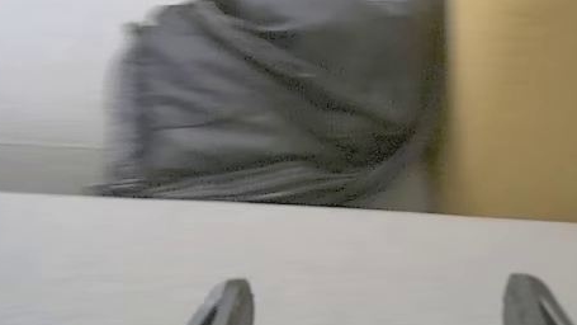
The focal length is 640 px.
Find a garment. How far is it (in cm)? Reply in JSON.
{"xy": [279, 72], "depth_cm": 52.6}
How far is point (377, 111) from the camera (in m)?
0.539
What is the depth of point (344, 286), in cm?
34.0
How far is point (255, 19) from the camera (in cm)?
56.2
